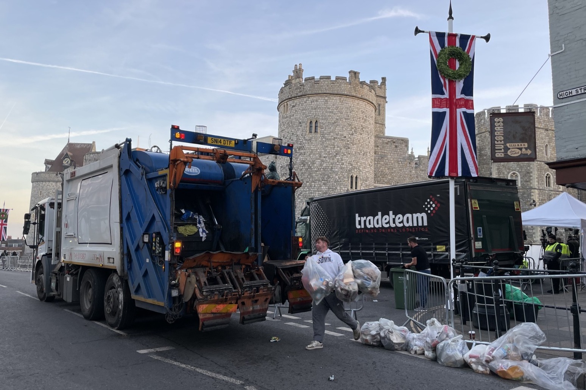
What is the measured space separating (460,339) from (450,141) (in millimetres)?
5611

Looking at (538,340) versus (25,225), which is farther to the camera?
(25,225)

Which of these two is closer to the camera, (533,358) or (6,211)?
(533,358)

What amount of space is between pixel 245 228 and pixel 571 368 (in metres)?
4.91

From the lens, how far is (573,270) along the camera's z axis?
6.02 m

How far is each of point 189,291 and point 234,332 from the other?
190 centimetres

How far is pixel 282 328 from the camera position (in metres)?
8.05

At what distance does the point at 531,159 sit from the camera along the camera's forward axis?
1353 centimetres

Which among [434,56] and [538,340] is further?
[434,56]

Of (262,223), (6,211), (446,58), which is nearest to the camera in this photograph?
(262,223)

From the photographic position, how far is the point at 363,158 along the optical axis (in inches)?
1563

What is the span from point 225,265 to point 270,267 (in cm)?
94

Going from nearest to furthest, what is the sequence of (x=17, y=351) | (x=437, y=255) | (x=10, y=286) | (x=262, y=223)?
(x=17, y=351) → (x=262, y=223) → (x=437, y=255) → (x=10, y=286)

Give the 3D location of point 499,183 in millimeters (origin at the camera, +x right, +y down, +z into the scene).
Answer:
(6064, -338, 13180)

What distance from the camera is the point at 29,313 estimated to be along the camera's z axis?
32.2ft

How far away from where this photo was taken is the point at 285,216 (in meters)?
8.24

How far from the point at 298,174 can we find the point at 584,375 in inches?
1313

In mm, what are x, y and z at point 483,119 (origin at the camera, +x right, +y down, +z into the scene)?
(16326, -6514, 38594)

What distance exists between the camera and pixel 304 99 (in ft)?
126

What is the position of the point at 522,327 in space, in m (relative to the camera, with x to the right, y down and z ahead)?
(2.85, 1.65, 5.59)

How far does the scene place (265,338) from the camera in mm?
7223

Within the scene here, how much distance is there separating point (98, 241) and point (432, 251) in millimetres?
9019

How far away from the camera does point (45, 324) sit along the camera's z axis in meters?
8.55
